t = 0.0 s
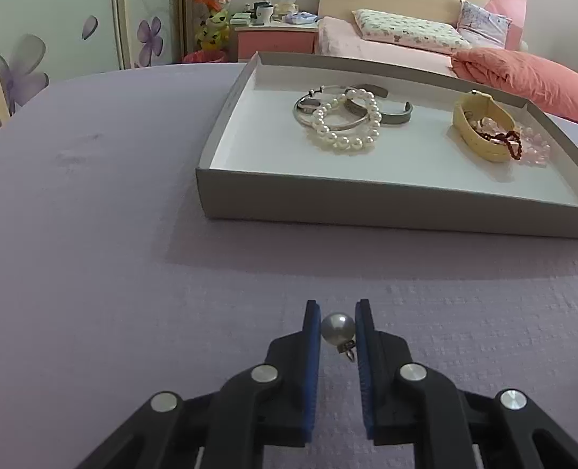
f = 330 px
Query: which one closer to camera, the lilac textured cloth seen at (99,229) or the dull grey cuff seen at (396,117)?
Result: the lilac textured cloth
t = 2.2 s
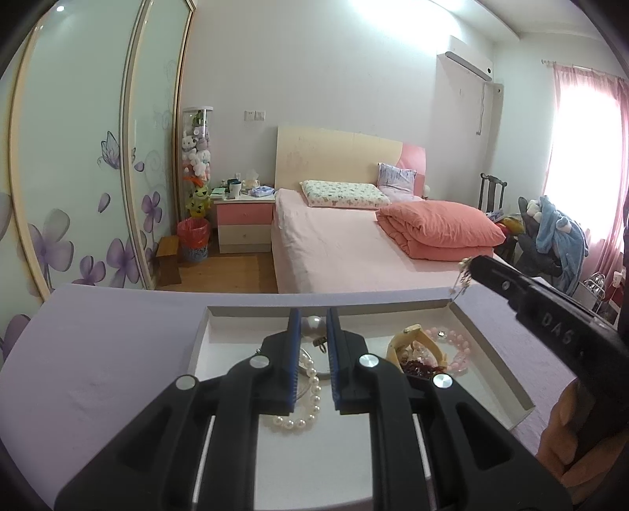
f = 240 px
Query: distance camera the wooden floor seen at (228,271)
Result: 168.5 centimeters
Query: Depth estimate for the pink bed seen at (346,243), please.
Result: 124.4 centimeters
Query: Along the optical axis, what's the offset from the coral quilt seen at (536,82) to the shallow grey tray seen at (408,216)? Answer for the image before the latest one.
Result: -70.4 centimeters
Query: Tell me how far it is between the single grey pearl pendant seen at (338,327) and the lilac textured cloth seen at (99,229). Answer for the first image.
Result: 15.7 centimeters
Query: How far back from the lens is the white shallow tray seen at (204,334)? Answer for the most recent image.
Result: 22.7 centimeters
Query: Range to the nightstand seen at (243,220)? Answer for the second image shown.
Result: 179.8 centimeters
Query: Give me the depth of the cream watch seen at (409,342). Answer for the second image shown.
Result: 24.2 centimeters
